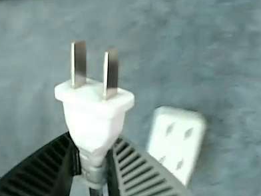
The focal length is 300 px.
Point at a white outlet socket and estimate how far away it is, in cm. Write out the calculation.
Position in the image: (176, 142)
Opposite edges: (148, 137), (199, 151)
Size in pixels = √((199 − 148)² + (151 − 137)²) = 53 px
Physical size ≈ 3.2 cm
Distance from the camera = focal length × physical size / size in pixels = 300 × 3.2 / 53 = 18.1 cm
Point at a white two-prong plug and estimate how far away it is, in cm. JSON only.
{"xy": [93, 108], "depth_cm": 10.5}
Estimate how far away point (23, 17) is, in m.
0.20
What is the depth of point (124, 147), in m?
0.12
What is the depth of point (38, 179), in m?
0.10
